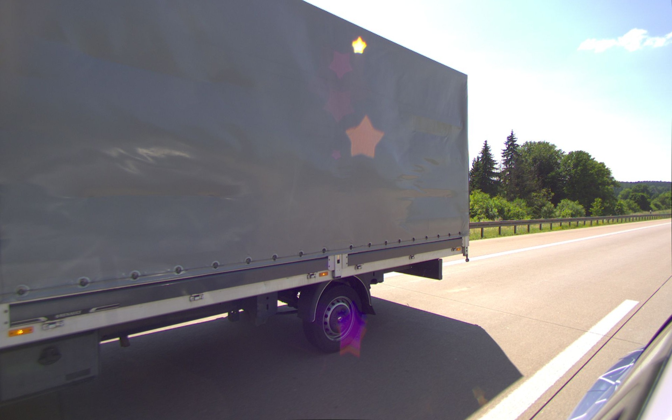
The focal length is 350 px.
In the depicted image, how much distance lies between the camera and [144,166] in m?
2.26

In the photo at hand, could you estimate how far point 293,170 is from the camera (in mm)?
2869

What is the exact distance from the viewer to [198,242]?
236 cm

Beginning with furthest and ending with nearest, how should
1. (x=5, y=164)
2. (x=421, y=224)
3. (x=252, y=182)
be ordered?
(x=421, y=224)
(x=252, y=182)
(x=5, y=164)

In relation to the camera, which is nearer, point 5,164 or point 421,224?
point 5,164

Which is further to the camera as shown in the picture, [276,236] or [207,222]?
[276,236]

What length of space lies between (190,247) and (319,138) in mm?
1384

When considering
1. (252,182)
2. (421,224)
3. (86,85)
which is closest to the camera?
(86,85)

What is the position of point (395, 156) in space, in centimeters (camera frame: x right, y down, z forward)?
(67, -50, 366)

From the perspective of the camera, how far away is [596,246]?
1318cm

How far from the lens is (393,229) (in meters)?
3.74

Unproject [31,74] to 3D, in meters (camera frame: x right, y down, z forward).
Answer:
(-1.70, -0.72, 1.97)

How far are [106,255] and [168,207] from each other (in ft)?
1.53

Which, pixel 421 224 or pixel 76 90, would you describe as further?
pixel 421 224

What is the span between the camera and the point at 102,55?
2.14 meters

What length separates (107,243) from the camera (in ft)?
7.27

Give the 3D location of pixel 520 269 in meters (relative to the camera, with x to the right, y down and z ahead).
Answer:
(4.49, 1.45, 8.26)

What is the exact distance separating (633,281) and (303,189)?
25.1ft

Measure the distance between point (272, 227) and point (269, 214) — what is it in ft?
0.33

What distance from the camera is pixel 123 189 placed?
2.28m

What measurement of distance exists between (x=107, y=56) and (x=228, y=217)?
1225 mm

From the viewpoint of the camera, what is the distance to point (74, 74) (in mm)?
2083

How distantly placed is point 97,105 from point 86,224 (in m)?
0.75
